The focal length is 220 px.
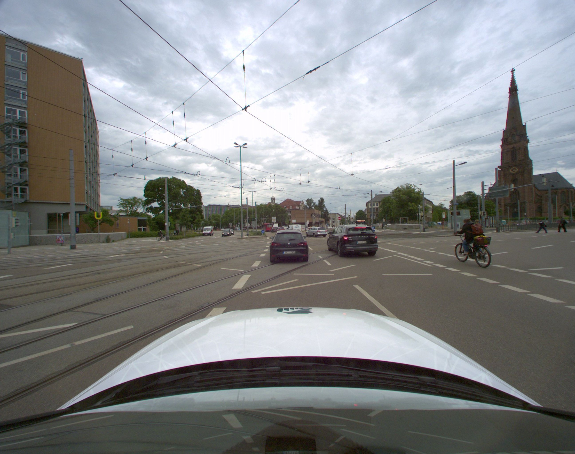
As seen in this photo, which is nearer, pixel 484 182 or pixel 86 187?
pixel 484 182

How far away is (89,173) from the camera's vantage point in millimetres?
56857

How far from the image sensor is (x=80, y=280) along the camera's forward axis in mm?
6840

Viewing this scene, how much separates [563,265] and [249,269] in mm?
10900

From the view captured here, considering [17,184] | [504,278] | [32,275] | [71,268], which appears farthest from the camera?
[17,184]

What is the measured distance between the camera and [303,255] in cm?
865

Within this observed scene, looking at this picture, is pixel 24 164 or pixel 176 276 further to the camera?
pixel 24 164

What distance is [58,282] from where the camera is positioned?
672 centimetres

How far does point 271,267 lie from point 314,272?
1.88m

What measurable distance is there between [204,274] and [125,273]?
3.10 metres

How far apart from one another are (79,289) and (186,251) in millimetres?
9124

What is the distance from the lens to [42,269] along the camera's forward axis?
8.91m

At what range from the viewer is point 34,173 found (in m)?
41.6

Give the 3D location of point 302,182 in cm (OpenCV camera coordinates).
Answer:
(99, -391, 1971)

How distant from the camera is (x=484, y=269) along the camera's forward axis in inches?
275

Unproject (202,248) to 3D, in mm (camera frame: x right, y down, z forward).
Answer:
(-7091, 1791, 17226)

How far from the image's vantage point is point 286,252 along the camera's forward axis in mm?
8802

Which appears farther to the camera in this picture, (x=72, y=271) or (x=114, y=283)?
(x=72, y=271)

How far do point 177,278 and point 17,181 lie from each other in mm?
56962

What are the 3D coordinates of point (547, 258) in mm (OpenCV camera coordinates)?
(10304, 1320, 8673)

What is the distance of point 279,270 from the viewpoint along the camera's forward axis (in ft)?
25.2

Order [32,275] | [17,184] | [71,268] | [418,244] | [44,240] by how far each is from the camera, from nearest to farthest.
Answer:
[32,275], [71,268], [418,244], [44,240], [17,184]

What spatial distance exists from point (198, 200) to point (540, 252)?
78792 millimetres
